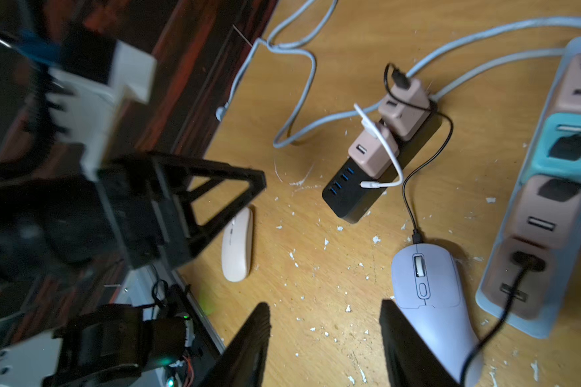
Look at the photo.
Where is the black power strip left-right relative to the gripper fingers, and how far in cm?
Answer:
Roughly 2.6cm to the right.
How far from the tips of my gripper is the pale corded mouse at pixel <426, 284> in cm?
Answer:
roughly 13.5cm
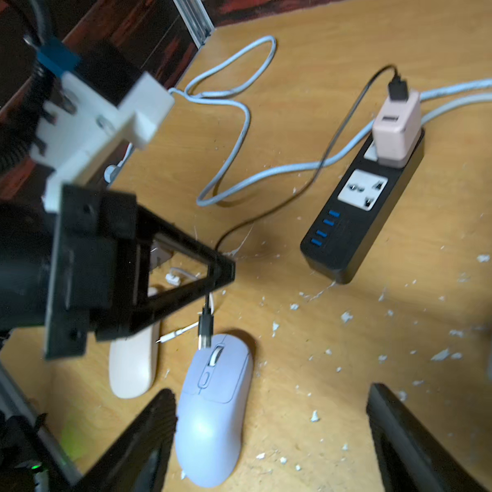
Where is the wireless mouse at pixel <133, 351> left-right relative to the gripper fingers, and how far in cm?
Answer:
Roughly 14.5cm to the left.
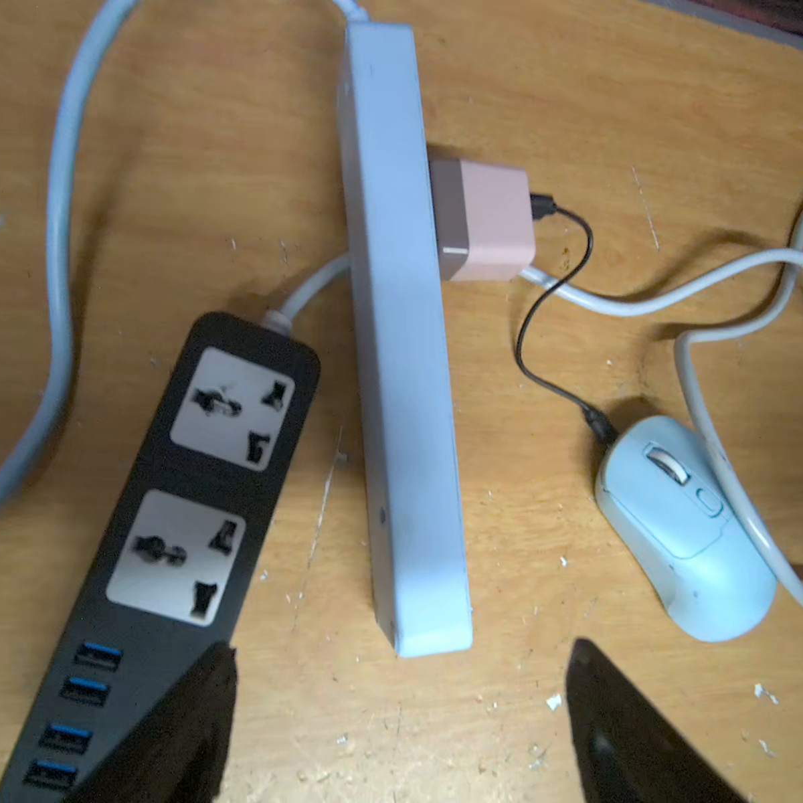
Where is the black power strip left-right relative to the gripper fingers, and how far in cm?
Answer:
Roughly 7.2cm to the left.
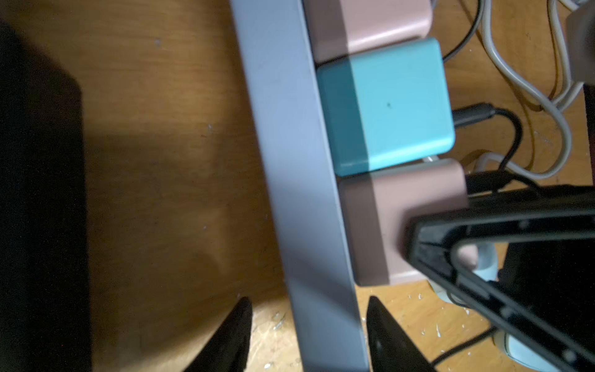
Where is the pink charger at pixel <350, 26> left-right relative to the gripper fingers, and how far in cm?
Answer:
Roughly 1.7cm to the right.
